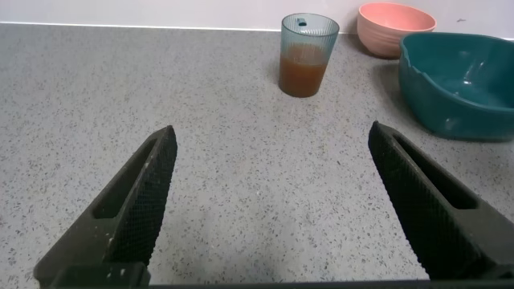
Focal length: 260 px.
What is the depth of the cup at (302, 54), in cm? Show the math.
Real size ≈ 7.5 cm
Opposite edges: (280, 52), (330, 57)
Size in pixels = √((330 - 280)² + (57 - 52)²) = 50 px
Depth = focal length × real size / size in pixels = 260 × 7.5 / 50 = 39.0 cm
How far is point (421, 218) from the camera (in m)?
0.086
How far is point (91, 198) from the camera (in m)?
0.285
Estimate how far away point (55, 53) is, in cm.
50.9
